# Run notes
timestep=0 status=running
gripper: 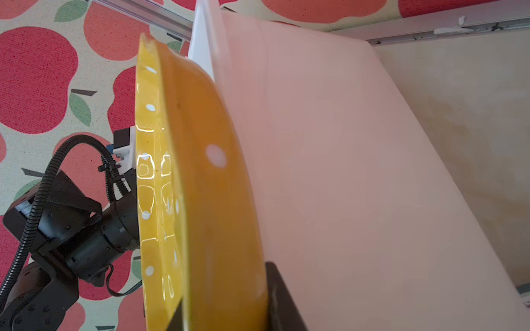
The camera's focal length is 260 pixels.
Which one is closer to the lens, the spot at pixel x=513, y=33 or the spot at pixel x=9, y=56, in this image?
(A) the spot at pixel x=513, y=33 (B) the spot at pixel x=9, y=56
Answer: (A) the spot at pixel x=513, y=33
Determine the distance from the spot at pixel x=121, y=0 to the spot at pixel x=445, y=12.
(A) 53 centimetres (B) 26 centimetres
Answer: (A) 53 centimetres
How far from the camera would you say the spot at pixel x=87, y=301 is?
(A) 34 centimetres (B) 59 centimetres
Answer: (B) 59 centimetres
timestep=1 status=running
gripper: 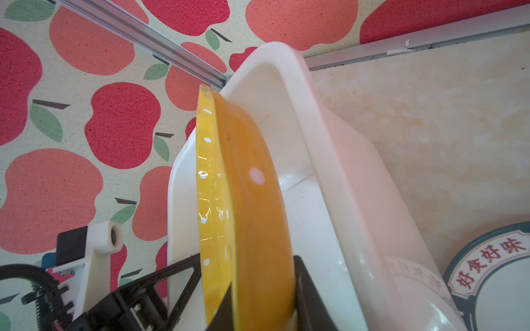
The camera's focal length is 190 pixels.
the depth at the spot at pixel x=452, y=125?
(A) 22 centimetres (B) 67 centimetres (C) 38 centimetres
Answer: (A) 22 centimetres
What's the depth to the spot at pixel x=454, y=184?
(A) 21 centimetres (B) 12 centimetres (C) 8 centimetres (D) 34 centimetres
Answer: (A) 21 centimetres
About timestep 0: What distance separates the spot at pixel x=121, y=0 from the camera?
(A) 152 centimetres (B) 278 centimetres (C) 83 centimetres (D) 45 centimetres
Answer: (D) 45 centimetres
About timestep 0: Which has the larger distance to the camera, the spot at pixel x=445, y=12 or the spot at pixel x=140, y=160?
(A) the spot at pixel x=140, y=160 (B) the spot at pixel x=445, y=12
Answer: (B) the spot at pixel x=445, y=12
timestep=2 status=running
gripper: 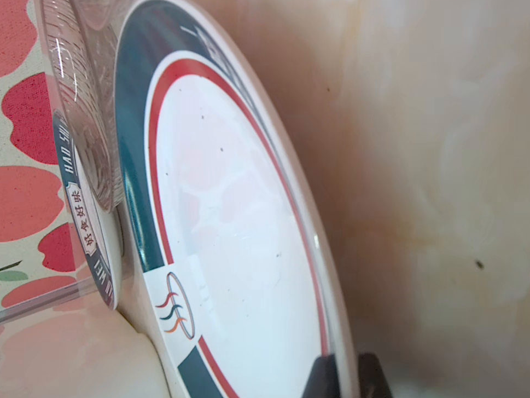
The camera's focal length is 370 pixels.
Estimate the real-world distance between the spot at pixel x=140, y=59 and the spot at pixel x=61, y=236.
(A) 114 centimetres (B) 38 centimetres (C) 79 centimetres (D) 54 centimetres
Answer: (C) 79 centimetres
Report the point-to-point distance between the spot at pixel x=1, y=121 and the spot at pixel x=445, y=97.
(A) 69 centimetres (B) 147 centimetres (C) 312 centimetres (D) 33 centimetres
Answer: (A) 69 centimetres
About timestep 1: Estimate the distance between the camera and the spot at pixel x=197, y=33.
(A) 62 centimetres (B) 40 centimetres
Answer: (B) 40 centimetres
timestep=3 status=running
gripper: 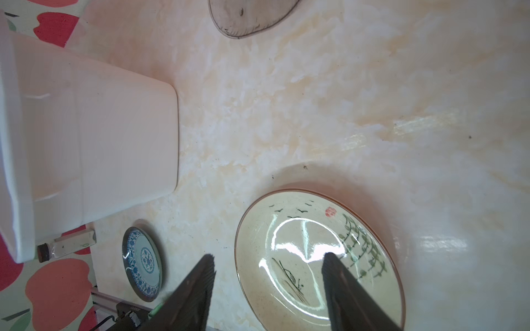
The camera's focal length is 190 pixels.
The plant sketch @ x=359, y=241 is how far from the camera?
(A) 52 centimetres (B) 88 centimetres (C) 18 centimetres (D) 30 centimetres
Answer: (C) 18 centimetres
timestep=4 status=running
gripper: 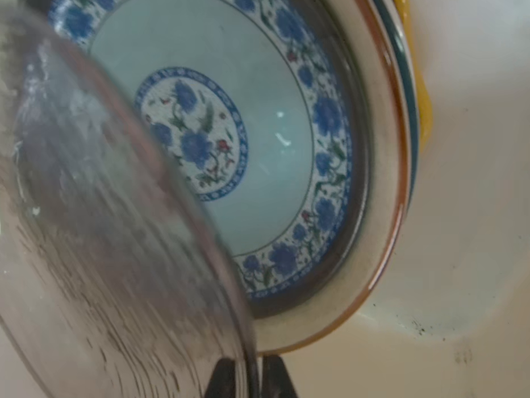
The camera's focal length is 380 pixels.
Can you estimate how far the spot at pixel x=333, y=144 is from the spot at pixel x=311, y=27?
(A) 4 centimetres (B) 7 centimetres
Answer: (A) 4 centimetres
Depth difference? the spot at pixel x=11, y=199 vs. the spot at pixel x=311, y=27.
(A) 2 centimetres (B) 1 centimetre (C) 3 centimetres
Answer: (C) 3 centimetres
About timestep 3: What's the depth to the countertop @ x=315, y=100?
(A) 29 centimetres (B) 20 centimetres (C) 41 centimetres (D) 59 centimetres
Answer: (B) 20 centimetres
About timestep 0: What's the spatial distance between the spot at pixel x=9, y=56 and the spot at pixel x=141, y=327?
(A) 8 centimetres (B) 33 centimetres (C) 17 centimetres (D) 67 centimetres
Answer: (D) 67 centimetres
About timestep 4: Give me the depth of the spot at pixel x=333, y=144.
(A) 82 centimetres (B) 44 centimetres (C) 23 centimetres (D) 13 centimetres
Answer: (D) 13 centimetres
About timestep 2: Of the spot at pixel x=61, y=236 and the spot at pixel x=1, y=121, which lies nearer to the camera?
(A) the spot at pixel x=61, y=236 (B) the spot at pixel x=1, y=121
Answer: (B) the spot at pixel x=1, y=121
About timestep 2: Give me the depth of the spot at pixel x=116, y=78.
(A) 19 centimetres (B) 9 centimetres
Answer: (A) 19 centimetres
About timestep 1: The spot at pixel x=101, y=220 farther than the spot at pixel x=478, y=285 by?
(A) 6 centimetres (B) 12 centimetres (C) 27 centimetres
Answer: (C) 27 centimetres
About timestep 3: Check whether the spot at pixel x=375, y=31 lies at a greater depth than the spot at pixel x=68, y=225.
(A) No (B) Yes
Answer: (A) No
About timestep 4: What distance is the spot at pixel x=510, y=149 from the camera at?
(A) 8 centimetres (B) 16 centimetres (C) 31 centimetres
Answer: (B) 16 centimetres
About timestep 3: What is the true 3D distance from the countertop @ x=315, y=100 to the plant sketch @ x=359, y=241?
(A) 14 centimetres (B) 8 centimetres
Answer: (A) 14 centimetres
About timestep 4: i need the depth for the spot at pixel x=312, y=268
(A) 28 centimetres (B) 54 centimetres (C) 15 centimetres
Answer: (C) 15 centimetres
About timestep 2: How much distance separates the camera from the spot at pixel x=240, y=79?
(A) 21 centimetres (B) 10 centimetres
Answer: (B) 10 centimetres
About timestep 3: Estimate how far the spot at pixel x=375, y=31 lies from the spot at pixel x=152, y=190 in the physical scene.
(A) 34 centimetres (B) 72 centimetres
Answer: (A) 34 centimetres
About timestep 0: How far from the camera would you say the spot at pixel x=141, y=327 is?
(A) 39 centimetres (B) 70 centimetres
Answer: (B) 70 centimetres
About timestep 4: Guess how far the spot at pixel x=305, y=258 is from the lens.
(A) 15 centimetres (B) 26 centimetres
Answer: (A) 15 centimetres
